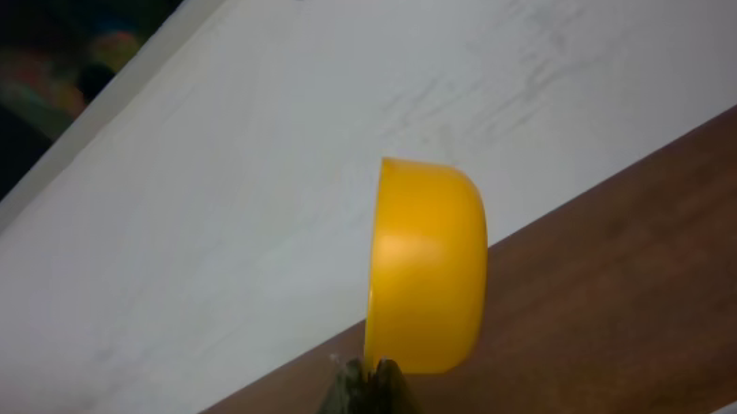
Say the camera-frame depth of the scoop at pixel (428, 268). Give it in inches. Its depth is about 4.1 inches.
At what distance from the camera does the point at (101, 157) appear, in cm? Depth: 46.2 centimeters.
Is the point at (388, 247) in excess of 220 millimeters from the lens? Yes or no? No.
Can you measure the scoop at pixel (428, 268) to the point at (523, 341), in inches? Roughly 13.0 inches.
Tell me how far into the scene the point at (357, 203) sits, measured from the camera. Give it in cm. I'd say 48.5 centimeters.
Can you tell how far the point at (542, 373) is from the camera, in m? I'd estimate 0.357 meters.
